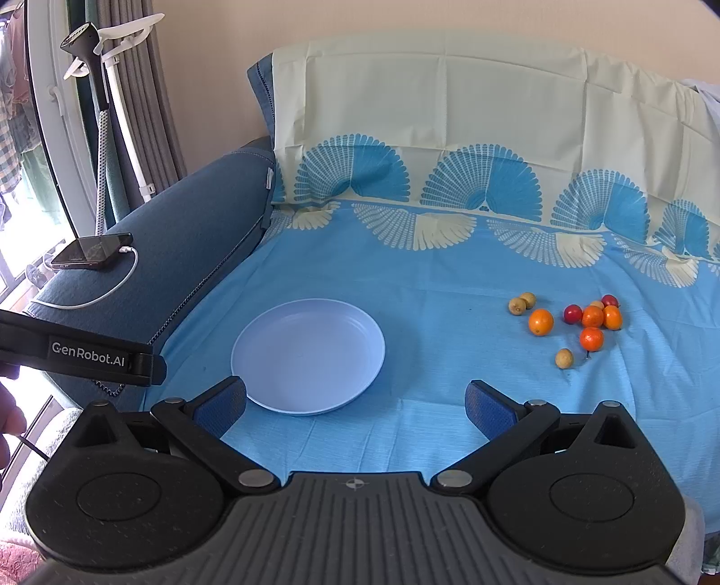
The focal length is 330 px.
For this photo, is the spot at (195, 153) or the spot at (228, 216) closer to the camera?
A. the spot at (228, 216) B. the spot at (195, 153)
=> A.
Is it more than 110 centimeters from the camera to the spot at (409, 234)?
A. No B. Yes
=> A.
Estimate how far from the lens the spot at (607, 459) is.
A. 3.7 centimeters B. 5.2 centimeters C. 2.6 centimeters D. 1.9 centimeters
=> B.
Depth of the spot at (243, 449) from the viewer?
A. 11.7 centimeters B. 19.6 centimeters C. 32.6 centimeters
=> C.
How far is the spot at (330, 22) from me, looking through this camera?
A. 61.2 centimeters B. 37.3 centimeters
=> A.
